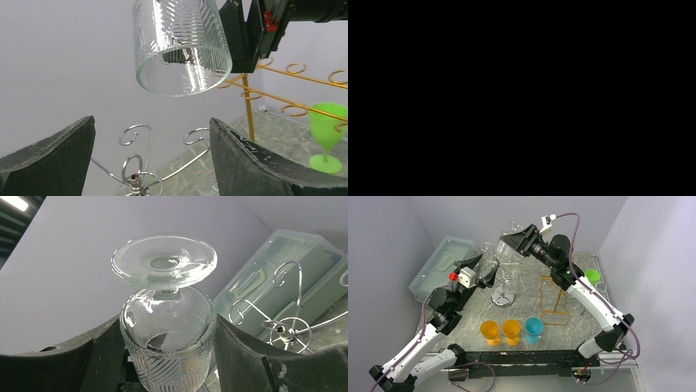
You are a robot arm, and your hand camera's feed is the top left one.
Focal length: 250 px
**Question:** Is the rack @ (x=137, y=184) to the gripper's left or to its right? Tell me briefly.
**Answer:** It's left for the rack @ (x=137, y=184).

